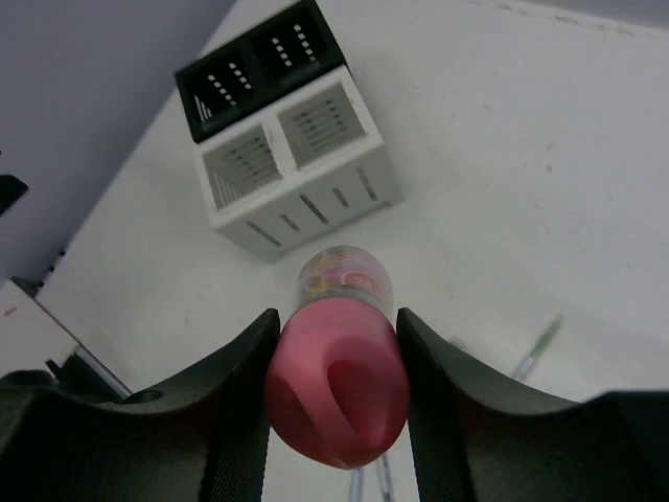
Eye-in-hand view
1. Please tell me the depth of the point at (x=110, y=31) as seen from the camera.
The distance from the camera to the point at (x=110, y=31) is 0.59 m.
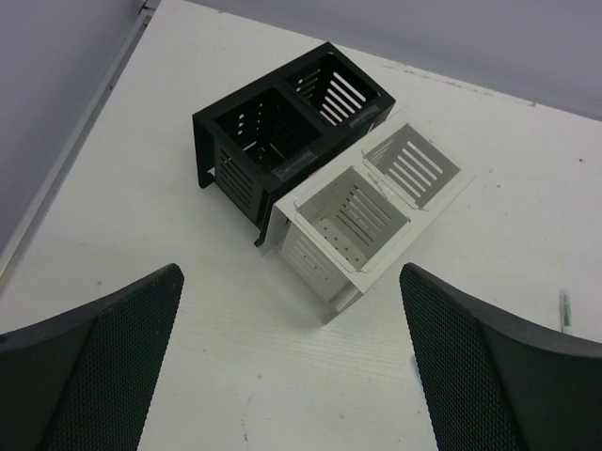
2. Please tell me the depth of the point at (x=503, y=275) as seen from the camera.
The distance from the camera to the point at (x=503, y=275) is 0.48 m.
